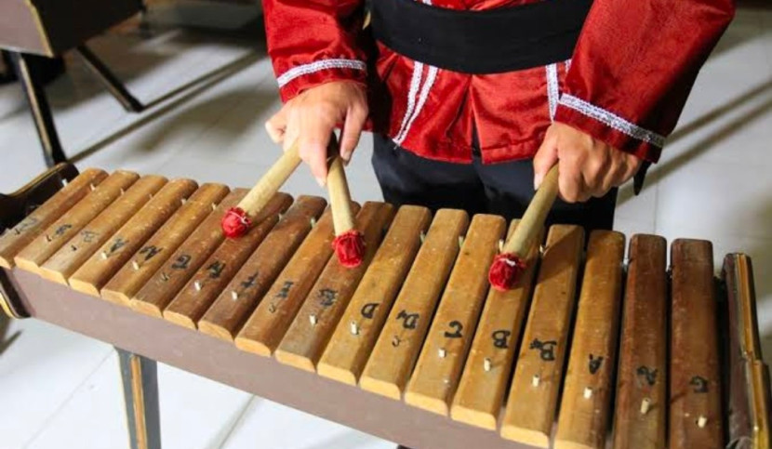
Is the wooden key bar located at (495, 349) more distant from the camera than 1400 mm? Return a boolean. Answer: false
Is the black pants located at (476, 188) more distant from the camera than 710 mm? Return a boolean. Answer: true
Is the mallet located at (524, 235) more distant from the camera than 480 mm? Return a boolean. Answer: true
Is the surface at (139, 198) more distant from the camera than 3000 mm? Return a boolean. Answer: false
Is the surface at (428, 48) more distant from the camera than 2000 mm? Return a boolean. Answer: false
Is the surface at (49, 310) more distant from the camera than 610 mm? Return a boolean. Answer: true
